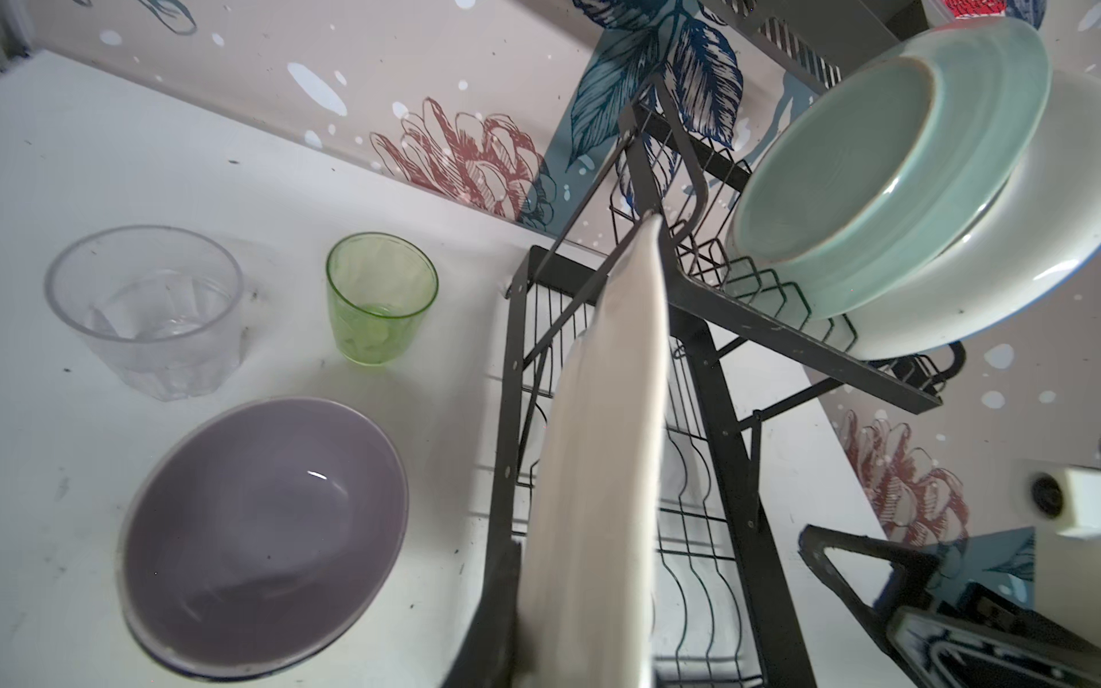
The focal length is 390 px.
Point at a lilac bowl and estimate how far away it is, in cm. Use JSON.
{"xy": [262, 531], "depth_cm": 22.7}
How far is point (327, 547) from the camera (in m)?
0.239
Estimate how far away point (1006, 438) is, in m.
0.548
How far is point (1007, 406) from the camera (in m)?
0.553
